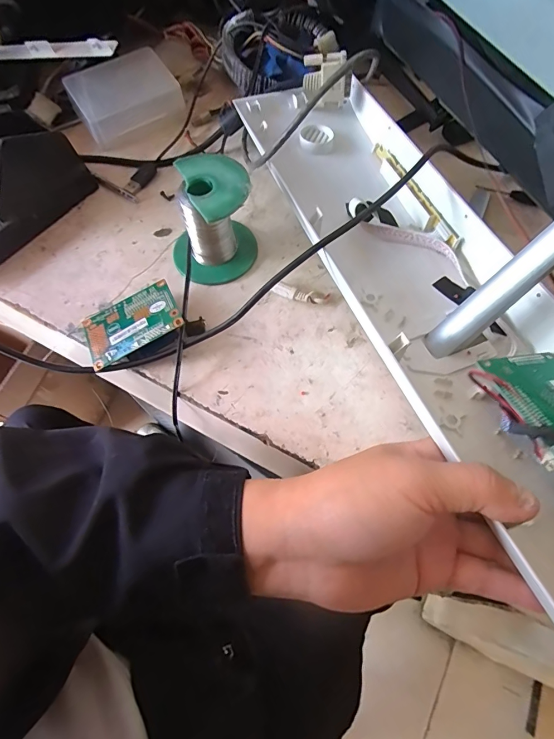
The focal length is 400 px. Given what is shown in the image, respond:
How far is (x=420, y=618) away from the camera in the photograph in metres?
0.893

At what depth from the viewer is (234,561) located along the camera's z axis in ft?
0.620

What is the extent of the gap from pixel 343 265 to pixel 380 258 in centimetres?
3.4

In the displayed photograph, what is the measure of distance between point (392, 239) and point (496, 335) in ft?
0.340

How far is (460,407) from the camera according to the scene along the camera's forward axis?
243 mm

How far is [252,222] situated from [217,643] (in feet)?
1.321

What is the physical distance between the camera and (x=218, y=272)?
1.066 ft

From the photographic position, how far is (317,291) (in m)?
0.310

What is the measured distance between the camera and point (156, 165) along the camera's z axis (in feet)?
1.244

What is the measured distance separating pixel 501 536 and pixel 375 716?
908 mm

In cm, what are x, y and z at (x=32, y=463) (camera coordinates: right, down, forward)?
(-14.7, 5.6, 24.1)

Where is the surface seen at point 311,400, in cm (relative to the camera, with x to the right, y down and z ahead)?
(2.4, 2.2, 27.8)

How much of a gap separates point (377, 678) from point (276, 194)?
0.990m

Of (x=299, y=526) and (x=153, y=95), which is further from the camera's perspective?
(x=153, y=95)

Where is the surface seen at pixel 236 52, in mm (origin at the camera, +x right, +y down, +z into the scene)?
(-37, -289, 366)

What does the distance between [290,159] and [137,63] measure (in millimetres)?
204

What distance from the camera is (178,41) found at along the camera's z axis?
45.7 centimetres

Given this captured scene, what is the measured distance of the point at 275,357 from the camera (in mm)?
294

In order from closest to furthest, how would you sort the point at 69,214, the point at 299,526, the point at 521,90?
the point at 299,526
the point at 521,90
the point at 69,214

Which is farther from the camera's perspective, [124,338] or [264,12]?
[264,12]

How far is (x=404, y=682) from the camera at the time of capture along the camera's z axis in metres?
0.853

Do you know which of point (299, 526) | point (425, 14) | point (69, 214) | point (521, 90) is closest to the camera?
point (299, 526)

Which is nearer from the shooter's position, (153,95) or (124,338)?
(124,338)
